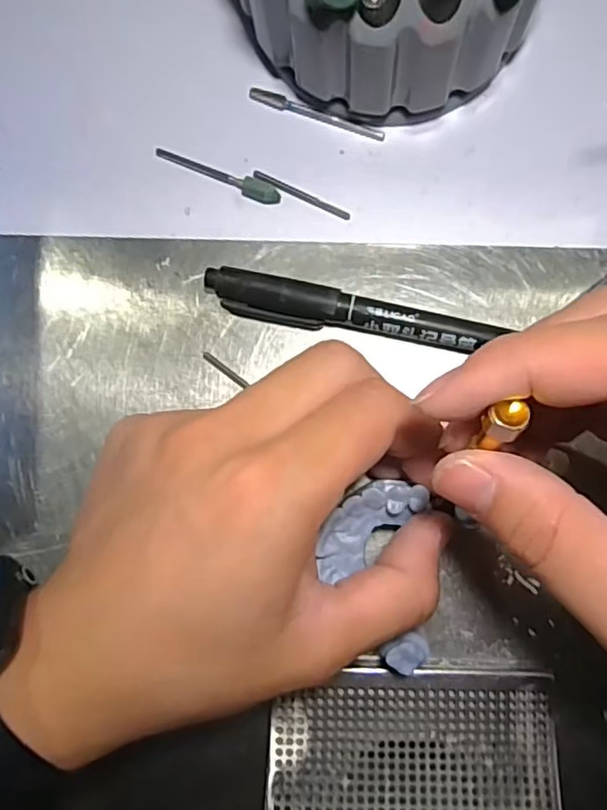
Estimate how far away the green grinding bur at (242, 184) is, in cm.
21.5
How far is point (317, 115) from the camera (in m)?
0.213
